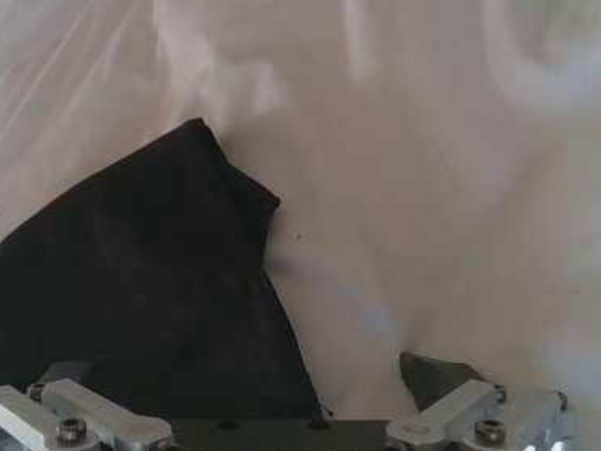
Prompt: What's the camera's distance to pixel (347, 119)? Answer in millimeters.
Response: 269 mm or so.

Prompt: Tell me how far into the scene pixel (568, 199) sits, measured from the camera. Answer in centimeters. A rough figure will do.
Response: It's 21 cm away.

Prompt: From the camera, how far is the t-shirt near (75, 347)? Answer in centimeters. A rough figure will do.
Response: 26 cm or so.

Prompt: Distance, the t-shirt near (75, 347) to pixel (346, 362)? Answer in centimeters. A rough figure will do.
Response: It's about 12 cm.

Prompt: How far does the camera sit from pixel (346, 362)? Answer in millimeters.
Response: Around 216 mm.

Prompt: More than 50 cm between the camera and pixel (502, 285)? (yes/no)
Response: no

